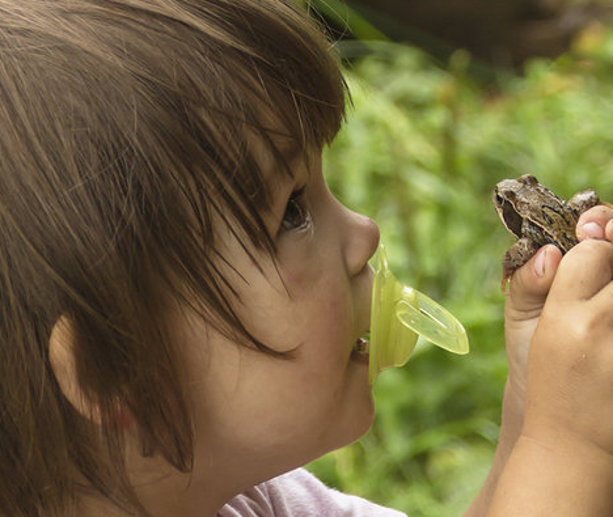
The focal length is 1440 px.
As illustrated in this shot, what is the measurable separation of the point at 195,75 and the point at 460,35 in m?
3.57

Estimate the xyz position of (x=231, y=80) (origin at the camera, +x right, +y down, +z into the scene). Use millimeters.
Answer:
(-68, -159, 1297)

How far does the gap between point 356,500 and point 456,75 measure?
8.46ft

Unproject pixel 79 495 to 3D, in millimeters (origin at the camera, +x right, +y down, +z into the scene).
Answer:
(-213, 222, 1331)

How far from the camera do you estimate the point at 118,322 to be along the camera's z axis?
125cm

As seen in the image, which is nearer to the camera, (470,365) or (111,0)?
(111,0)

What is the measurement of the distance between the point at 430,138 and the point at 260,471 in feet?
8.55

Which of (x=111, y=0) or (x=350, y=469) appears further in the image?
(x=350, y=469)

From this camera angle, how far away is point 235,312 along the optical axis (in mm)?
1290

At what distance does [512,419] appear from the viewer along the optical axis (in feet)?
4.94

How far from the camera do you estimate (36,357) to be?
1.26m

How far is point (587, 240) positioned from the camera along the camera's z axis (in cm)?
129

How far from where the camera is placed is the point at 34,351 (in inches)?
49.4

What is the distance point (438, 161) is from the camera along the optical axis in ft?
12.3

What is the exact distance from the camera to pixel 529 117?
396cm

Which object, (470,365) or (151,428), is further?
(470,365)

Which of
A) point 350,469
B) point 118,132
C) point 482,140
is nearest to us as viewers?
point 118,132

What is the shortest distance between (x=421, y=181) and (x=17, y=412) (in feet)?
7.99

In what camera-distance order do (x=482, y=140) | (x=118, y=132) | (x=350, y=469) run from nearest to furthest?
(x=118, y=132)
(x=350, y=469)
(x=482, y=140)

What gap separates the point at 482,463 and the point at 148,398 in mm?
1734

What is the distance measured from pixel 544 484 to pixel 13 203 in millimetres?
527

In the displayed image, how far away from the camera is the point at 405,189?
3.39 m

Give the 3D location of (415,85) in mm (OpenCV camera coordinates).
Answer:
(312, -492, 4152)
